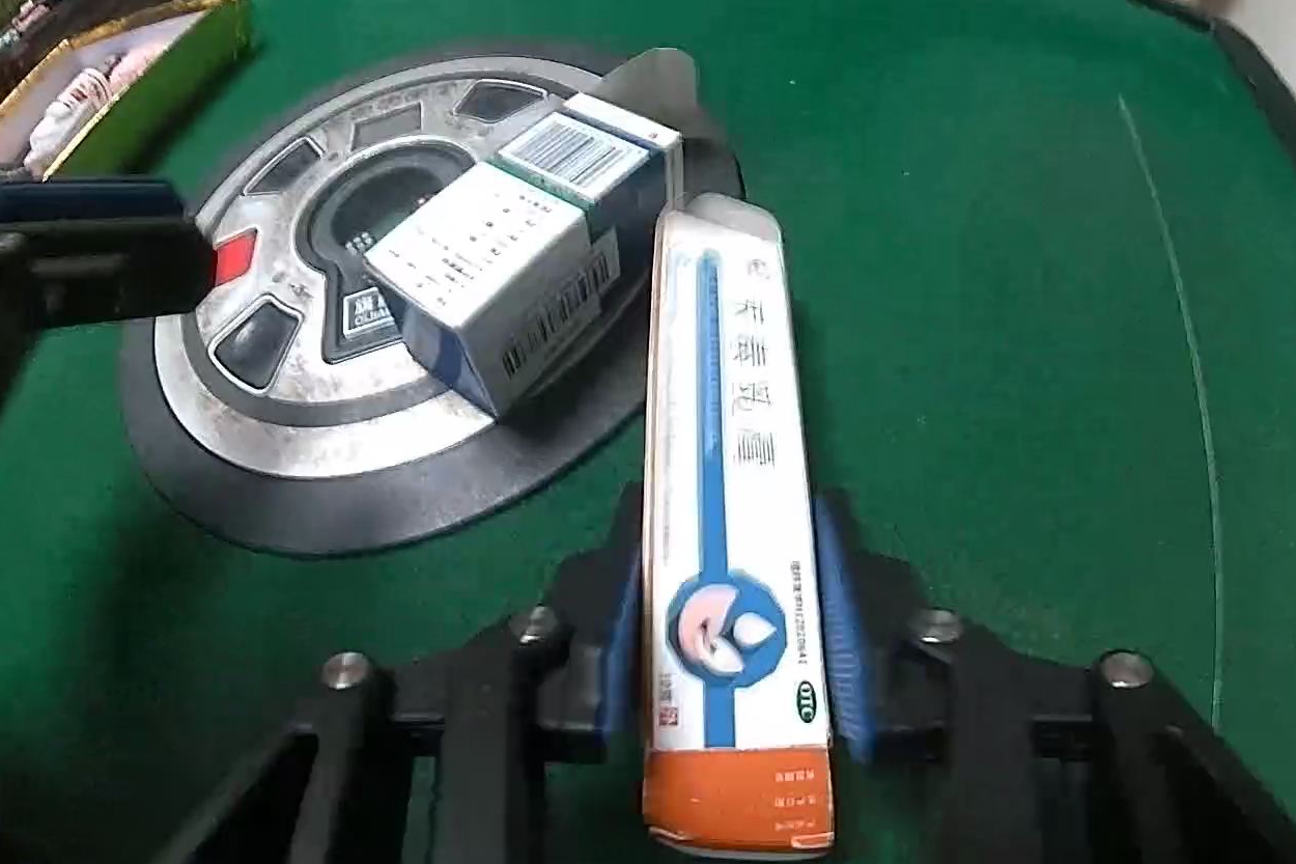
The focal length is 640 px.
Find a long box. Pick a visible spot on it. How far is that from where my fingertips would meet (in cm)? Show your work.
Where the fingertips would meet: pixel (740, 517), depth ≈ 12.9 cm
Long box: pixel (729, 467), depth ≈ 11.2 cm
Ahead = object depth − fingertip depth = 11.2 − 12.9 = -1.7 cm
Right of the fingertips ≈ -0.2 cm
Down from the fingertips ≈ -1.4 cm
Straight-line distance = √(ahead² + right² + down²) = √((-1.7)² + (-0.2)² + (-1.4)²) = 2.2 cm
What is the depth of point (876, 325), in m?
0.166
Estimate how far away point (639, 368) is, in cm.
15.3
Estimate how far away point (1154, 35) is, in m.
0.334
